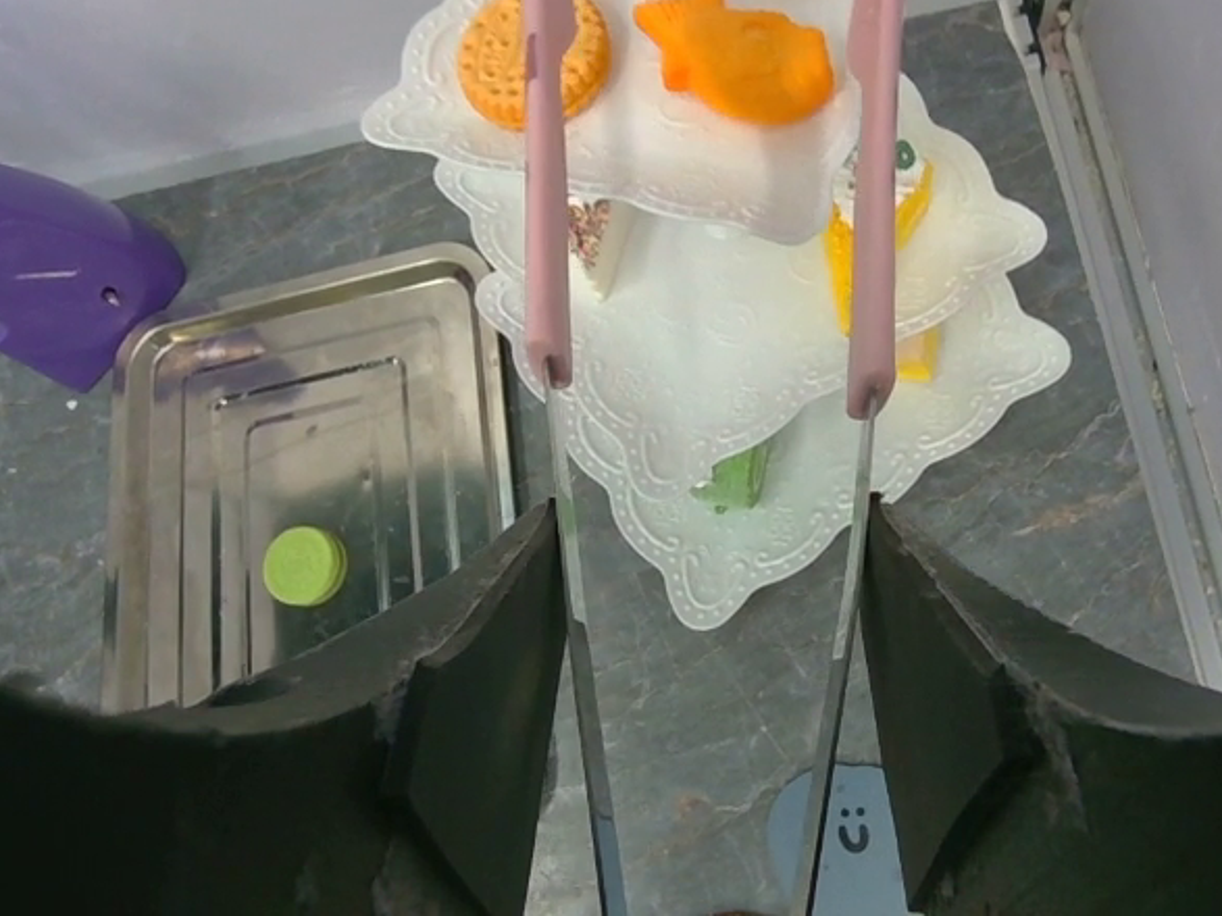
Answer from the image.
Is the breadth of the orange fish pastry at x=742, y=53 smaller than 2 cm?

Nope

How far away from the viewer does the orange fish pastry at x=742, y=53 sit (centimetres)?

25.5 cm or so.

